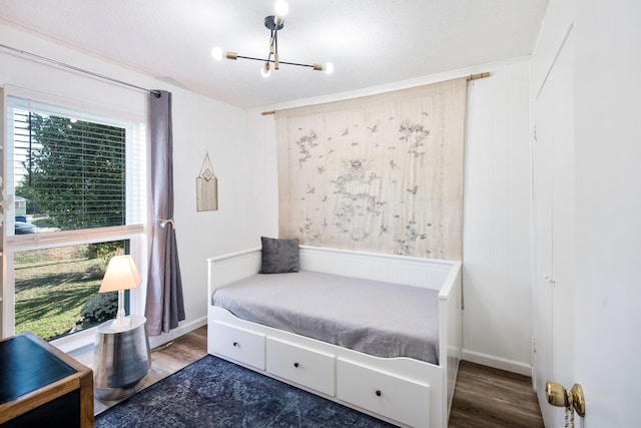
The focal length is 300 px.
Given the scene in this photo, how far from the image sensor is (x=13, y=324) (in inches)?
79.1

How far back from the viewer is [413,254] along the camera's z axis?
2.73 m

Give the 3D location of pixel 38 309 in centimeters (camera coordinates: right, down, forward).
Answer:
(-202, 68, 217)

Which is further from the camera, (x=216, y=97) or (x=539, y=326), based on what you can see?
(x=216, y=97)

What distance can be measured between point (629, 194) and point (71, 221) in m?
2.94

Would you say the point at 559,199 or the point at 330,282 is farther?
the point at 330,282

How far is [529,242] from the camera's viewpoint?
7.55 ft

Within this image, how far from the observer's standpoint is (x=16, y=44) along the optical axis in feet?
6.40

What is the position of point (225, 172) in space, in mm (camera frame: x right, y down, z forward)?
(-1094, -475, 3496)

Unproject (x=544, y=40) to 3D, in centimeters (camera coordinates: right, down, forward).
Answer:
(130, -101, 176)

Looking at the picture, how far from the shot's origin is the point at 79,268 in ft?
7.75

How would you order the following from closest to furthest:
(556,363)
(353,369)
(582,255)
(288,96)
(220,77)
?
(582,255)
(556,363)
(353,369)
(220,77)
(288,96)

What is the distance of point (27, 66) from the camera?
2008 mm

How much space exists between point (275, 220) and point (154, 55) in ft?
6.30

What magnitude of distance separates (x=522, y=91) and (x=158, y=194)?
311 cm

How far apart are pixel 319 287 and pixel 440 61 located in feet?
6.86

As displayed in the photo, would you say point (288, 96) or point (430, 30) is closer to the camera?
point (430, 30)

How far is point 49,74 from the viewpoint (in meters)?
2.11

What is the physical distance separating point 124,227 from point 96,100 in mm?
1023

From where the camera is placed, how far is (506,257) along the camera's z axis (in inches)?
94.3

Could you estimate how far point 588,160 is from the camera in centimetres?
55

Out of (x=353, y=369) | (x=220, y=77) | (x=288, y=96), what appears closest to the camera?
(x=353, y=369)

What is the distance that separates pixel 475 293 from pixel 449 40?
1954 millimetres
